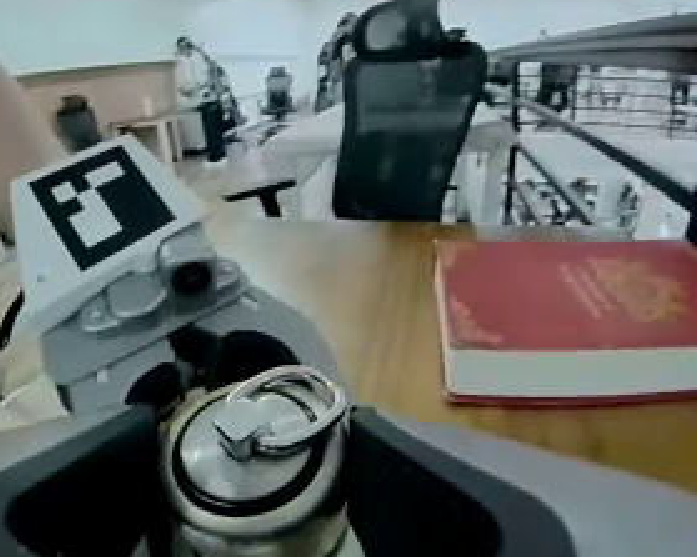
From where the camera stands, is the point at (560, 61) or the point at (246, 408) closer? Use a full sentence.

Between the point at (560, 61) and the point at (246, 408), the one that comes first in depth is the point at (246, 408).

So is the point at (11, 33) further from the camera than 100 cm, would you say? True or false?

True

From where this photo was taken, how far away is the steel lid @ (258, 463)? Use a full sentence.

Seen from the camera, the steel lid @ (258, 463) lies at a depth of 8.4 cm.

which of the point at (81, 63) and the point at (393, 111) does the camera see from farther away
Use a full sentence.

Between the point at (81, 63) and the point at (393, 111), the greater distance from the camera belongs to the point at (81, 63).

Please tell me whether the point at (488, 428) or the point at (495, 166) is farther from the camera. Use a full sentence.

Measured from the camera, the farther of the point at (488, 428) and the point at (495, 166) is the point at (495, 166).

How far apart are the point at (560, 61) and the point at (11, 33) in real space, point to point? Use a full sentence.

In the real scene, the point at (560, 61) and the point at (11, 33) are separated by 391.6 cm, point to point.

